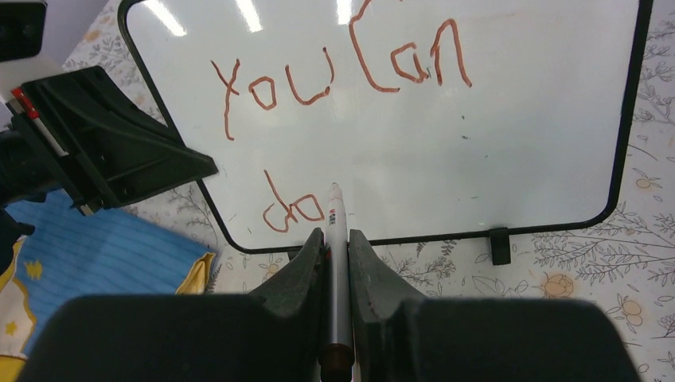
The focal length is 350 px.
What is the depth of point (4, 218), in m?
0.281
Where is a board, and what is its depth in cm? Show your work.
Location: (443, 103)
Opposite edges: (172, 126), (629, 126)
Span in pixels = 629 - 172 = 457 px
Actual span ≈ 30.1 cm
Depth = focal length · actual span / span in pixels = 350 · 30.1 / 457 = 23.1 cm
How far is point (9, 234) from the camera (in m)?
0.278
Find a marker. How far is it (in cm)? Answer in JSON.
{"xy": [336, 350], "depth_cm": 8.4}
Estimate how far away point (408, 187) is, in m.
0.250
